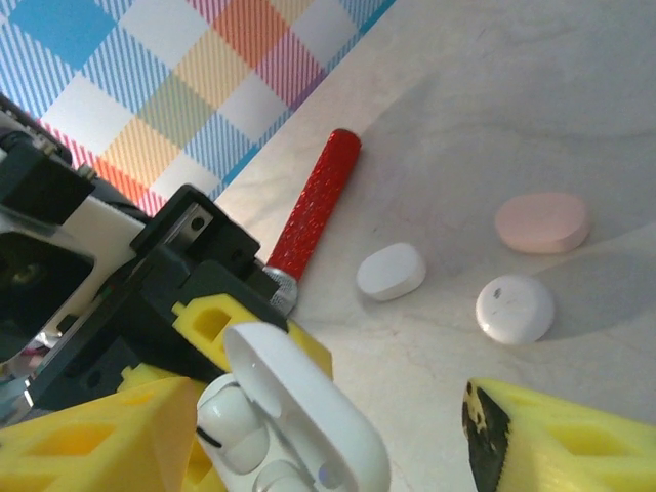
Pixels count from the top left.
- Is the round white case @ <515, 309> on the left or right of the gripper as seen in the photo?
A: left
B: right
- B
- How far do I need to slide sideways to line up with the pink case @ <542, 221>?
A: left: 150mm
B: right: 150mm
- B
- I want to know how far the round white case @ <515, 309> is from the camera.
A: 55mm
B: 121mm
C: 265mm
- C
- To get my fingers lined up with the small white case @ <390, 271>, which way and how far do I move sideways?
A: left: 54mm
B: right: 54mm
- B
